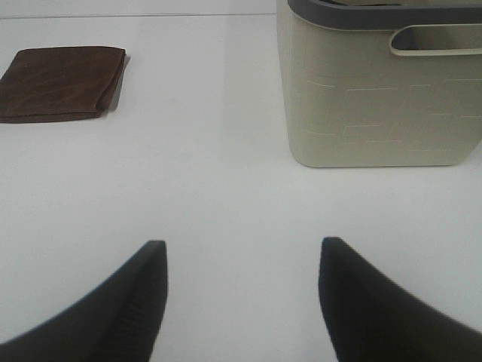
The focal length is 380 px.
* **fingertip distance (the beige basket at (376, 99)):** 29.6cm
